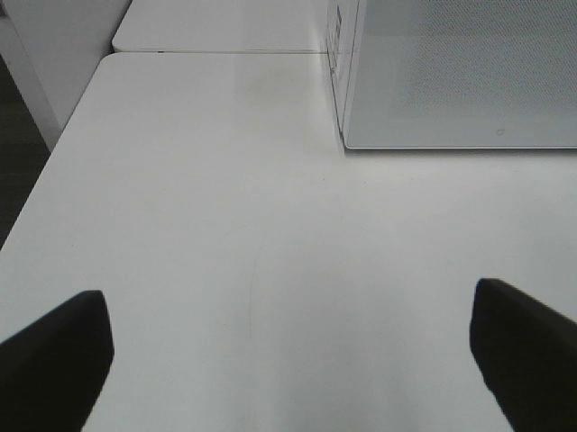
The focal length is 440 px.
[INFO] the surface at x=47, y=98 or the surface at x=441, y=320 in front: The surface at x=441, y=320
[INFO] relative depth the surface at x=279, y=179 wrt the surface at x=535, y=406: 0.42 m
[INFO] sensor-to-surface at x=232, y=324 distance: 0.39 m
